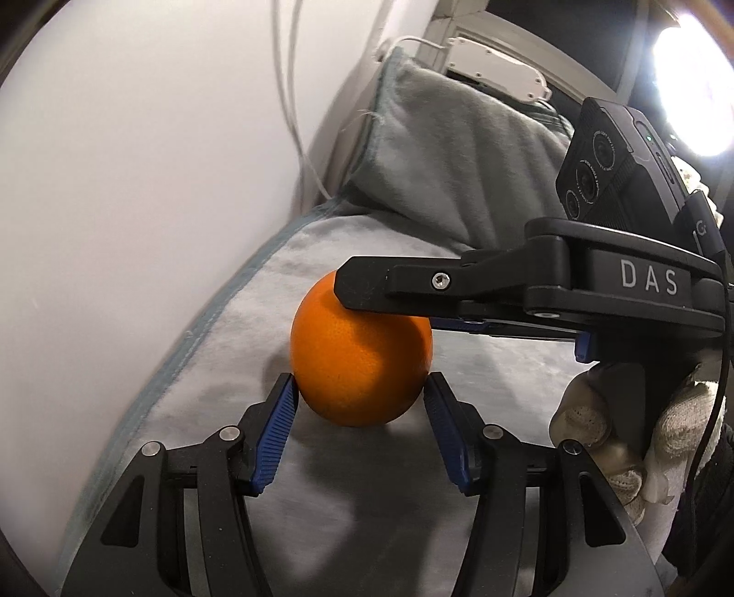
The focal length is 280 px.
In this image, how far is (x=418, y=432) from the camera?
0.152m

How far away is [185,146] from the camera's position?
99 mm

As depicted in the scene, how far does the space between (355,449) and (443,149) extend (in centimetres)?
29.6

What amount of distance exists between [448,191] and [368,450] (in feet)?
0.908

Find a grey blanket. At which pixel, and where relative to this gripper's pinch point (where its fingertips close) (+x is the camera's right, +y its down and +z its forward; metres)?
(367,487), offset (0.003, 0.056, -0.010)

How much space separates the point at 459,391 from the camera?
7.24 inches

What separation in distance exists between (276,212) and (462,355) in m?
0.202

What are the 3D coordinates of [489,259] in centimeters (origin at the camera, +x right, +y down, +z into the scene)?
(3.2, -1.1, 6.6)

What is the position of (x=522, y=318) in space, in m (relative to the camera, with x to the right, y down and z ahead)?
(0.047, 0.004, 0.072)

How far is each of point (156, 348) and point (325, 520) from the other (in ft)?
0.440

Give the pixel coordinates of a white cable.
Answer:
(293, 128)

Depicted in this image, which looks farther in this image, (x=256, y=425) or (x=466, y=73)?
(x=466, y=73)

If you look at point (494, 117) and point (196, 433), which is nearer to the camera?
point (196, 433)

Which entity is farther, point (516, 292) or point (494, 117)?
point (494, 117)

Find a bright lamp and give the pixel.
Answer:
(692,82)

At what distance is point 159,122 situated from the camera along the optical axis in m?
0.075

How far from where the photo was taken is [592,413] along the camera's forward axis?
80 mm

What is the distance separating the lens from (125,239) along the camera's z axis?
0.286 ft

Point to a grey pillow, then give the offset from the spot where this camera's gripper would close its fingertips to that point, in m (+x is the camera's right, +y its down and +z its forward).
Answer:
(458, 151), offset (0.107, -0.204, 0.135)

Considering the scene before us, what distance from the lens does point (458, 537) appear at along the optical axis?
10.6 centimetres

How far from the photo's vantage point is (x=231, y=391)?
0.137 metres

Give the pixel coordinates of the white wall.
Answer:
(137,183)
